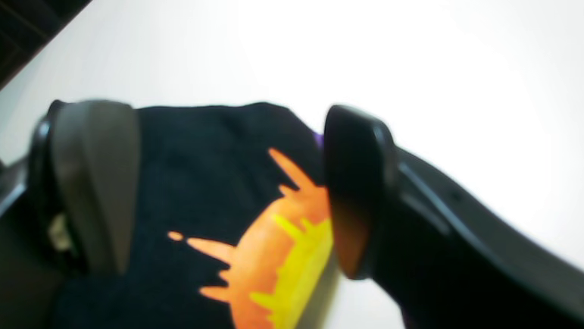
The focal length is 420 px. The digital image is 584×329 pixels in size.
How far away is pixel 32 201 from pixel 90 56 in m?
0.43

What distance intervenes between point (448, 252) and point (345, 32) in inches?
9.40

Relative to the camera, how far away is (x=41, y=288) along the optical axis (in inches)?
2.94

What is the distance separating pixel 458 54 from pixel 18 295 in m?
0.23

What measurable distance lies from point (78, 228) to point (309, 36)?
25.1 cm

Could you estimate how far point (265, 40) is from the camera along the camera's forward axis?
0.32 metres

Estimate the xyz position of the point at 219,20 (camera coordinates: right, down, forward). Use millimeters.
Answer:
(-65, -128, 365)

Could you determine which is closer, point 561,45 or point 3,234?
point 3,234

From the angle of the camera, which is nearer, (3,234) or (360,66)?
(3,234)

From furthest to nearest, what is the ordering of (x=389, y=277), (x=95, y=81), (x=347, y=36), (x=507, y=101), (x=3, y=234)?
(x=95, y=81) → (x=347, y=36) → (x=507, y=101) → (x=389, y=277) → (x=3, y=234)

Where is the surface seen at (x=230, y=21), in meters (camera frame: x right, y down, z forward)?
(-0.054, -0.123, 0.354)

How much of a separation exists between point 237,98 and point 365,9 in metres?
0.10

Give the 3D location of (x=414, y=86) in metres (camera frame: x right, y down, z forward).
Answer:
(0.065, -0.042, 0.238)

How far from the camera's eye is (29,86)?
0.47m

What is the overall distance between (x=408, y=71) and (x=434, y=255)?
188 millimetres

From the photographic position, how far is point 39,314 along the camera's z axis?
74mm

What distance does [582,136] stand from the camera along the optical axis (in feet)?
0.62

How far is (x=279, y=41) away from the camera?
311 mm

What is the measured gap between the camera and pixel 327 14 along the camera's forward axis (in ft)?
1.01

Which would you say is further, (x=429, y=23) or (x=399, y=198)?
(x=429, y=23)

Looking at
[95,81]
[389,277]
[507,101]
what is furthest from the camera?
[95,81]

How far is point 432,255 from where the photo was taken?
0.07 metres

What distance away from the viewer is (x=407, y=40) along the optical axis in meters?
0.26
